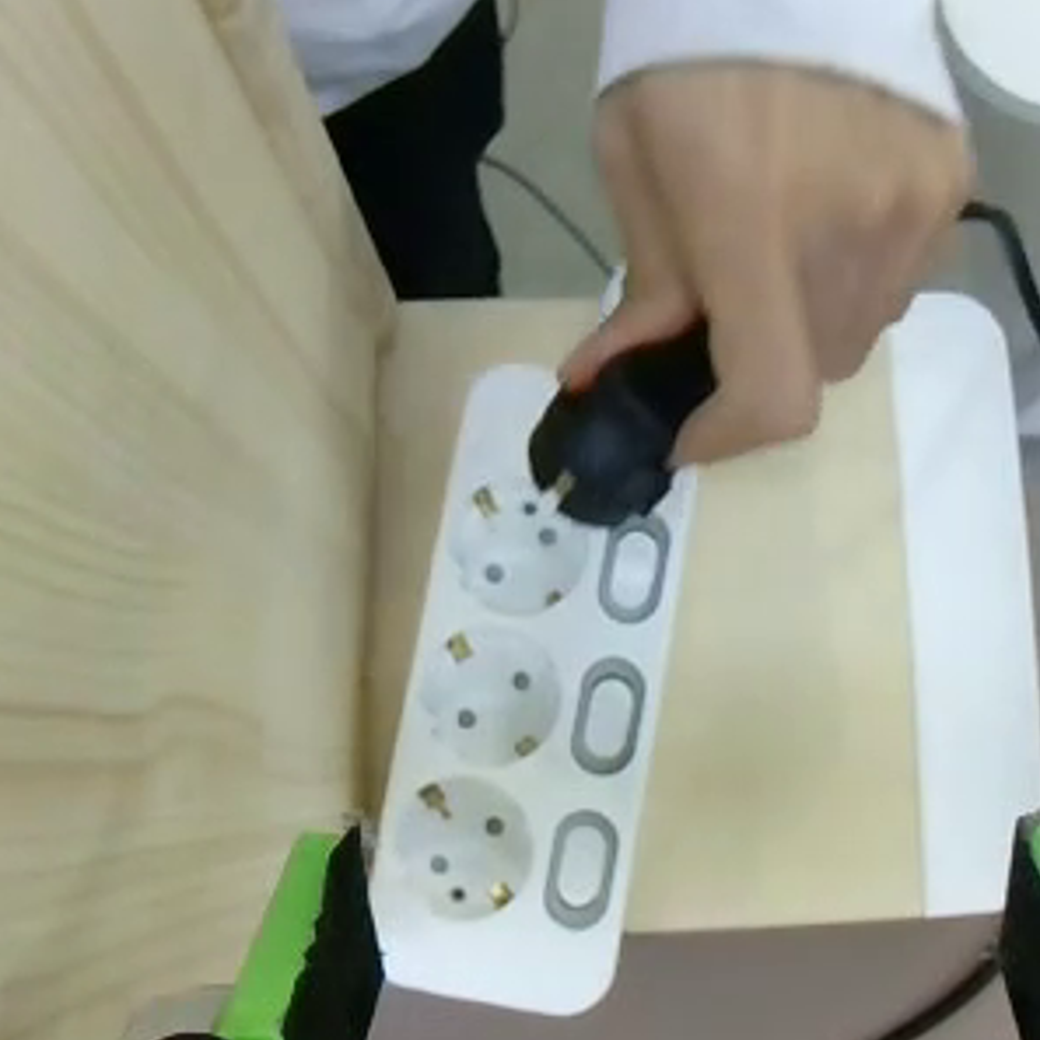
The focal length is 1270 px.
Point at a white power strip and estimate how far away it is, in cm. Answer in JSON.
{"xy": [541, 646], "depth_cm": 33.8}
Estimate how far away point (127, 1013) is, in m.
0.162
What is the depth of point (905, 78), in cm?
25.5
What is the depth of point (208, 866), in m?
0.207
